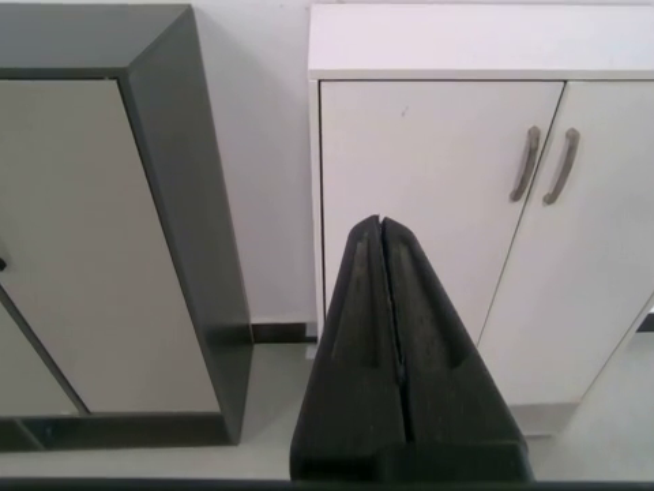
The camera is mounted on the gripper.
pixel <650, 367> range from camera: 111.0 cm
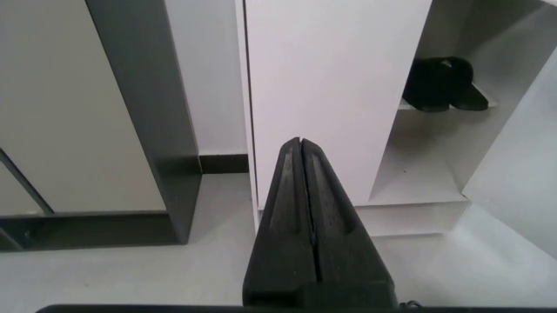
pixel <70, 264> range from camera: 70.2 cm
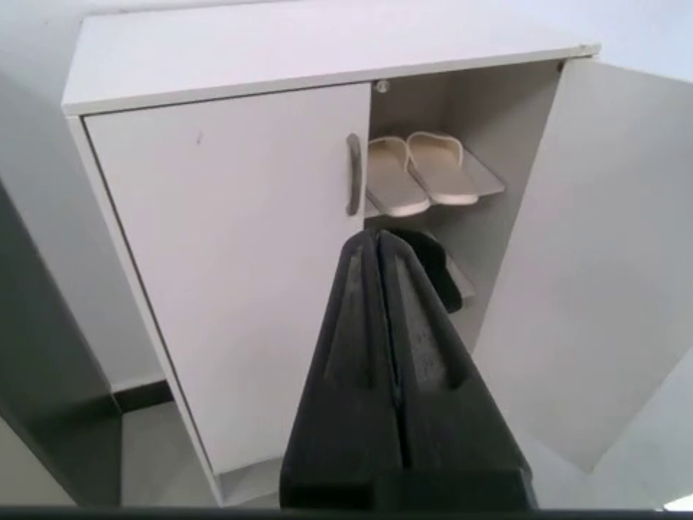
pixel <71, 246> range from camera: 79.9 cm
